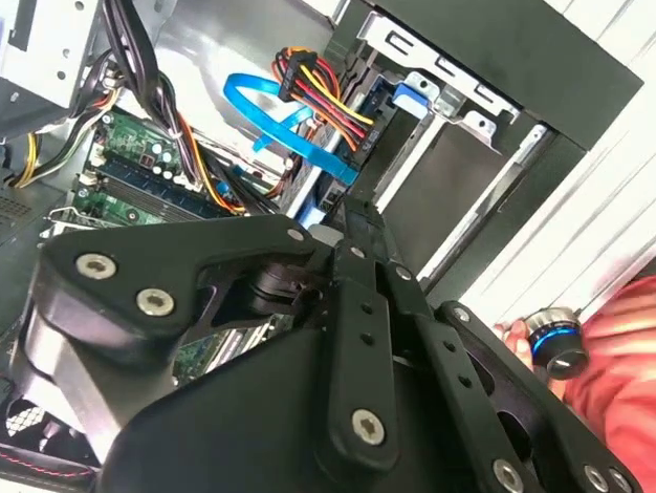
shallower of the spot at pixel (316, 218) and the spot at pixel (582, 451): spot at pixel (582, 451)
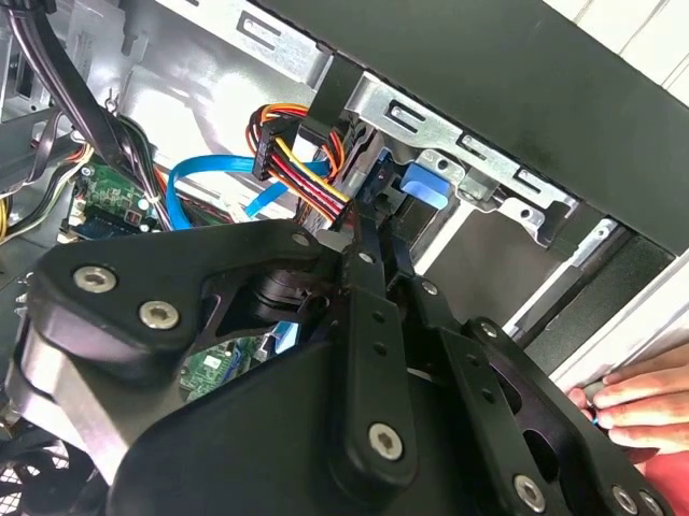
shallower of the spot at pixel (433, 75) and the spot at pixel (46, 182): spot at pixel (433, 75)
